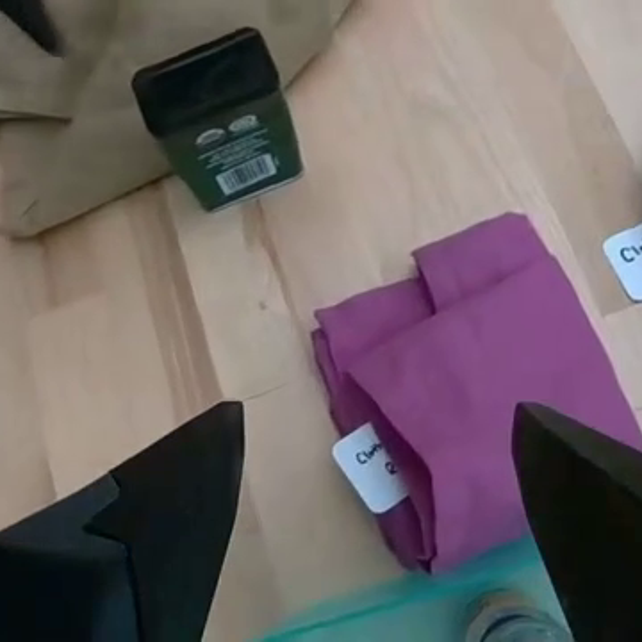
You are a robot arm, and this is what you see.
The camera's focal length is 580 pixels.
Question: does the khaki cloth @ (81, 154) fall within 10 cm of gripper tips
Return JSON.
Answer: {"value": false}

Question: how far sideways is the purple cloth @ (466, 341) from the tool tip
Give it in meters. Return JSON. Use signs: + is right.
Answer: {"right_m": 0.047}

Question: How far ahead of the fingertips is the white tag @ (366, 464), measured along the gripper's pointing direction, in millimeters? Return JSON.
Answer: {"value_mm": 113}

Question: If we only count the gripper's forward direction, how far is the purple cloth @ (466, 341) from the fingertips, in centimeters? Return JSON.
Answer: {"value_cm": 12.8}

